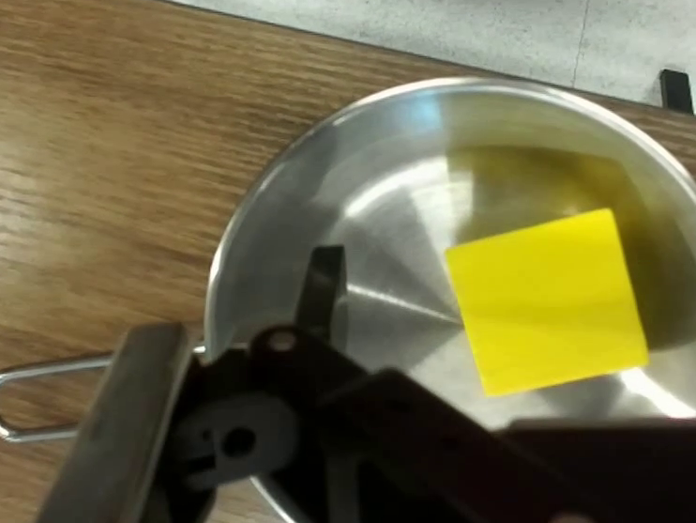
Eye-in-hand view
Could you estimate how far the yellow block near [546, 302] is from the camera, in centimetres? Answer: 16.9 centimetres.
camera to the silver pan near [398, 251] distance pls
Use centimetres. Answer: 19.1 centimetres.
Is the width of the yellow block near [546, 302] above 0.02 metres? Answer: Yes.
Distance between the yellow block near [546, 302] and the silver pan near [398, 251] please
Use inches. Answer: 1.7 inches.
